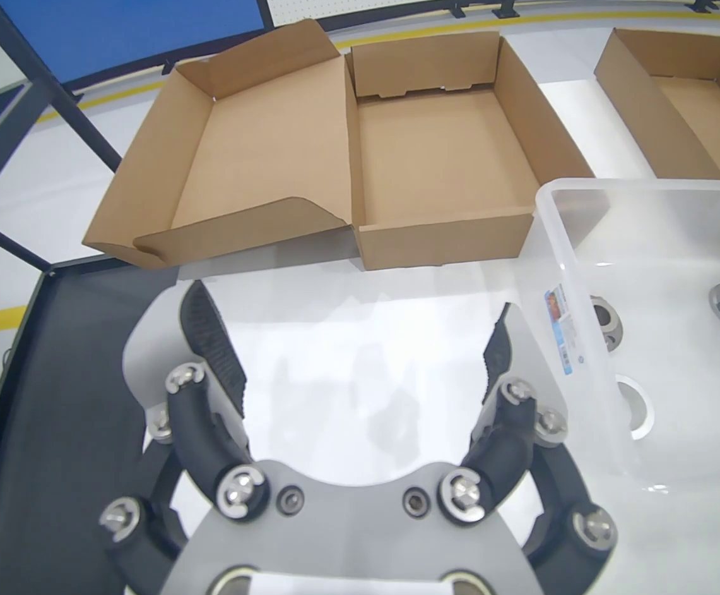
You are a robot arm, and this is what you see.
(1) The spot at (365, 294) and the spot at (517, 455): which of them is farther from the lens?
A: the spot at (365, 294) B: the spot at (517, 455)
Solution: A: the spot at (365, 294)
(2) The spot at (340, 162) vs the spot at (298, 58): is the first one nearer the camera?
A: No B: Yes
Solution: B: Yes
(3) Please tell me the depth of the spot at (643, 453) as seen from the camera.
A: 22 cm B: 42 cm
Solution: A: 22 cm
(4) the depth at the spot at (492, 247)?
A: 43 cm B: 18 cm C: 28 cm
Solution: C: 28 cm
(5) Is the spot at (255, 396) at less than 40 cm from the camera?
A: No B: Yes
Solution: B: Yes
